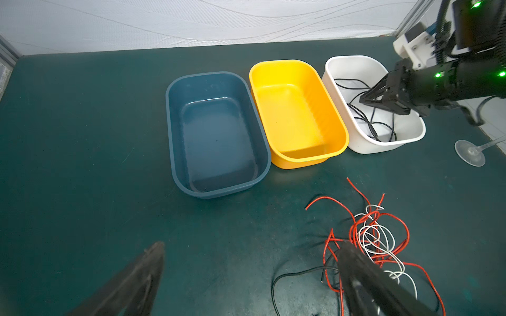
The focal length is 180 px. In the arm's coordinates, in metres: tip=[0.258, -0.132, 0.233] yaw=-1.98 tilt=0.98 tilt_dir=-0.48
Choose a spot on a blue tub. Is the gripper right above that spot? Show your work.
Blue tub: pixel (220, 153)
Where the gripper would land: (234, 256)
Gap right in the image ≈ -0.034 m
Gap up in the image ≈ 0.176 m
Image right, in the arm's axes = (cos(yaw), sin(yaw)) = (cos(-1.98), sin(-1.98)) = (-0.398, -0.917)
Image up, in the arm's axes = (-sin(yaw), cos(yaw)) = (0.917, -0.398)
Move = gap right * image right + gap up * image up = -0.034 * (-0.398, -0.917) + 0.176 * (0.917, -0.398) = (0.175, -0.039) m
Target = tip + move = (0.258, -0.132) + (0.175, -0.039) = (0.433, -0.171) m
Length of the move = sqrt(0.175^2 + (-0.039)^2) = 0.179 m
Lined up (within 0.02 m)? 0.179 >= 0.02, so no
